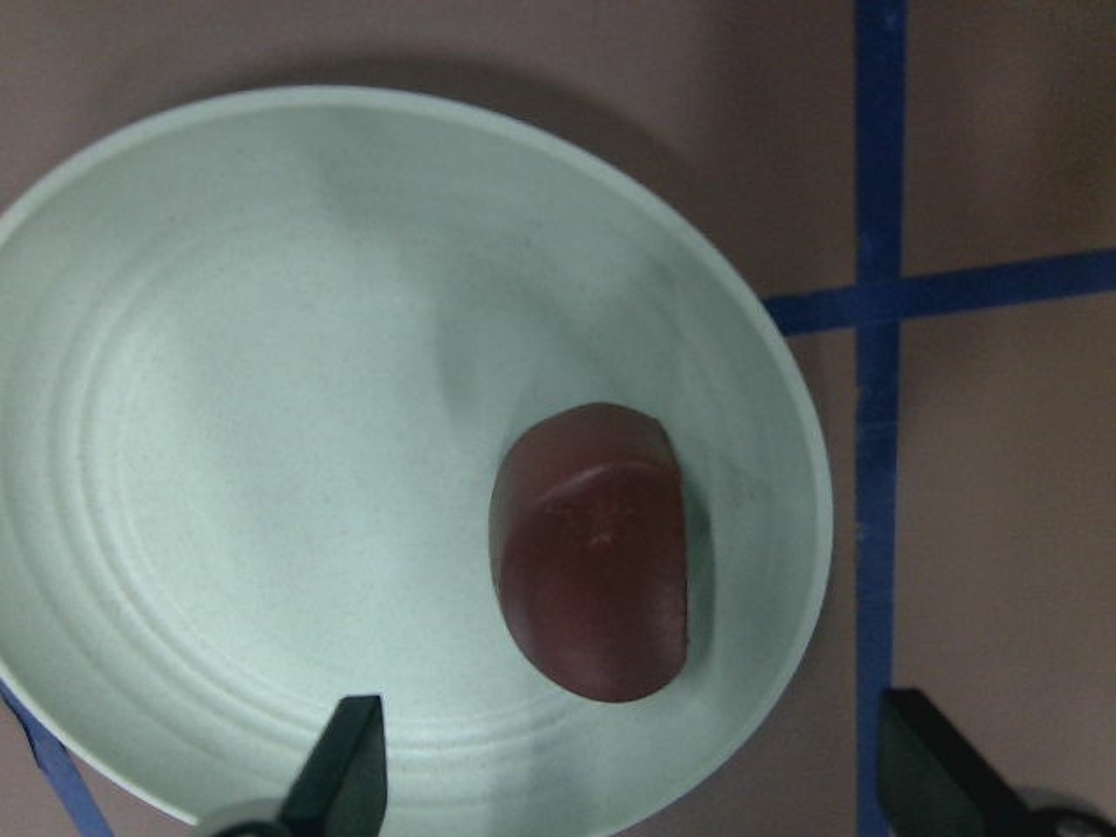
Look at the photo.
Let me know the length of the brown bun.
a. 14 centimetres
b. 7 centimetres
b.
What does the brown bun measure across?
a. 7 centimetres
b. 4 centimetres
b.
Can you tell how far the brown bun is from the camera?
a. 9 centimetres
b. 5 centimetres
c. 16 centimetres
c.
